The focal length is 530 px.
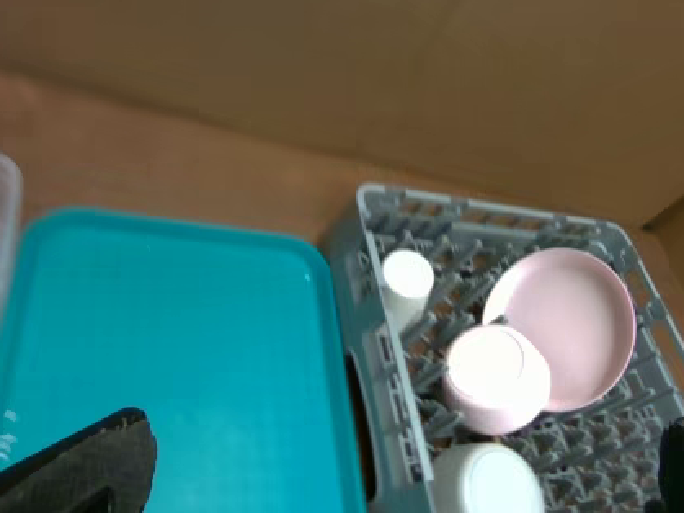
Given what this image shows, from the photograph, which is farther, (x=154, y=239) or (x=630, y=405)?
(x=630, y=405)

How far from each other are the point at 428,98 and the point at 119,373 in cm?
48.5

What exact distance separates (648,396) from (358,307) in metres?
0.432

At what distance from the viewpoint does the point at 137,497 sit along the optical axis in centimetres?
9.7

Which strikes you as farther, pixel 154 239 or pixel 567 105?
pixel 567 105

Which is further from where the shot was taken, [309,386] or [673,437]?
[309,386]

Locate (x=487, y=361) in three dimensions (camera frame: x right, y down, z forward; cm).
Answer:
(15.3, 11.0, 54.2)

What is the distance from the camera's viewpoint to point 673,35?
2.050ft

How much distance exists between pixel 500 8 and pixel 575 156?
1.076ft

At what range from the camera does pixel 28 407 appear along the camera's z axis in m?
0.454

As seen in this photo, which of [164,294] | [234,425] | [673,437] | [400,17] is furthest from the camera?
[400,17]

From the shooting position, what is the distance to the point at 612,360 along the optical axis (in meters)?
0.528

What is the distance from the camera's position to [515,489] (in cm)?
47.9

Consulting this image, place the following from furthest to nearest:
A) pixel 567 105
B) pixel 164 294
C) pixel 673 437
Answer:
pixel 567 105
pixel 164 294
pixel 673 437

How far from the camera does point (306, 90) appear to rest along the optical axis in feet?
2.223

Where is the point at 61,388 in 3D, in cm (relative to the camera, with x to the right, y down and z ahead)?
(-23.0, 10.9, 47.1)

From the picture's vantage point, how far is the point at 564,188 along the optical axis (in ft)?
2.920

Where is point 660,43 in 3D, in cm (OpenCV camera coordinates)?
(41.2, -27.7, 63.4)

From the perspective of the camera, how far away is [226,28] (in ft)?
1.963

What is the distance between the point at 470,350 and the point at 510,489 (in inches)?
5.54

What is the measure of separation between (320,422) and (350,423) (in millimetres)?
30

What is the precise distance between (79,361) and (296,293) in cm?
22.2

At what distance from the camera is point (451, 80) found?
2.214 feet
